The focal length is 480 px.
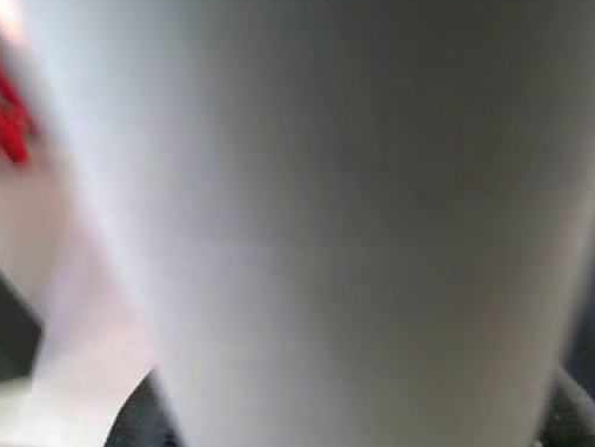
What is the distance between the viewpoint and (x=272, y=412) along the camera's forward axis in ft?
0.201

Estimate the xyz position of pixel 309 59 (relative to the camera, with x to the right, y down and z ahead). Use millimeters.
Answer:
(1, -15, 45)

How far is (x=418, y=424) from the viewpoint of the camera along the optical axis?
6.1 cm

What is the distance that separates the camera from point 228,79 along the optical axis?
47 millimetres

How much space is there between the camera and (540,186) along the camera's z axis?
5.0cm

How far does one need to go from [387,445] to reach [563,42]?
51mm

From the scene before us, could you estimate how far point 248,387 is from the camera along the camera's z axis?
0.061m

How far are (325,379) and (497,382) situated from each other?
0.077ft

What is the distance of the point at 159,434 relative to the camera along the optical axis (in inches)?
2.56

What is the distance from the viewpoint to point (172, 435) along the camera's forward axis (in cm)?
6.5

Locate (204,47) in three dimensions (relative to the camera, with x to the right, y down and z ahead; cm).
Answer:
(-0.9, -1.7, 4.6)

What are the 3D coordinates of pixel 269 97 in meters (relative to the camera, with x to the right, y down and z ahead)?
(-0.003, -0.012, 0.047)

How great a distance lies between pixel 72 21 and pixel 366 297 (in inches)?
1.69

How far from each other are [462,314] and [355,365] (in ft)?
0.045

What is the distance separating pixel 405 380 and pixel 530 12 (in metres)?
0.041

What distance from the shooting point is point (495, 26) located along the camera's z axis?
43 mm

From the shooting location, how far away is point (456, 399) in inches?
2.40
